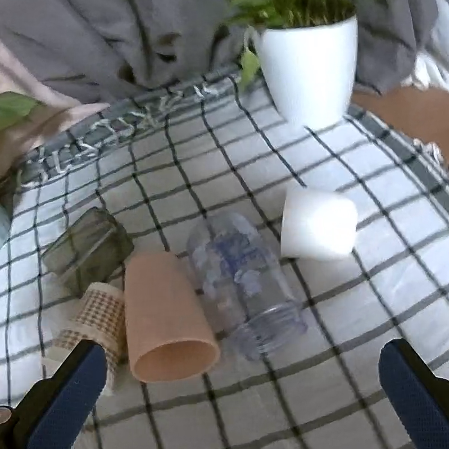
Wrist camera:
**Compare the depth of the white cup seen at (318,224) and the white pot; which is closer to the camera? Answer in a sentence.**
Comparing how far the white cup seen at (318,224) and the white pot are from the camera, the nearer is the white cup.

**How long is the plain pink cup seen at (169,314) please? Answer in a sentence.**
In the real world, the longest dimension of the plain pink cup seen at (169,314) is about 11.8 centimeters.

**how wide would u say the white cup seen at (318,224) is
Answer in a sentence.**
From the image, the width of the white cup seen at (318,224) is estimated at 6.6 centimeters.

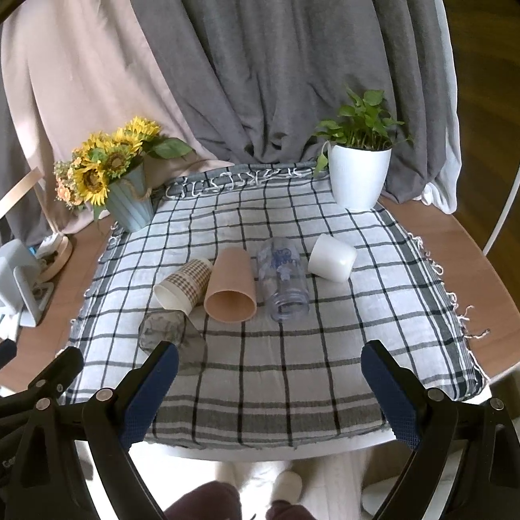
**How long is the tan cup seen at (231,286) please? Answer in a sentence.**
In the real world, the longest dimension of the tan cup seen at (231,286) is about 12.0 centimeters.

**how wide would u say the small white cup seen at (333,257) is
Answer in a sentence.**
From the image, the width of the small white cup seen at (333,257) is estimated at 6.7 centimeters.

